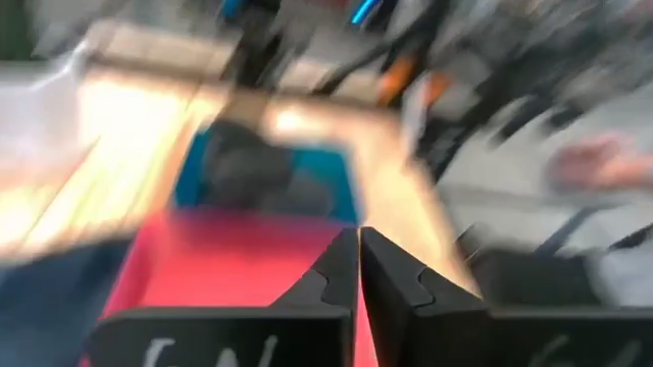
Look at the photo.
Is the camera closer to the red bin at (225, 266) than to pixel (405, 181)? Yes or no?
Yes.
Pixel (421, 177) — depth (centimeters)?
73.1 centimeters.
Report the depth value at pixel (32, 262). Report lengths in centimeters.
37.4 centimeters.
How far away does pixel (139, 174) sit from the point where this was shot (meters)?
0.530 meters.
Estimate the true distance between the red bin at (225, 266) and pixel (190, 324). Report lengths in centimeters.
43.1 centimeters.
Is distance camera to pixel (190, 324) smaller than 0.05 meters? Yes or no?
Yes.
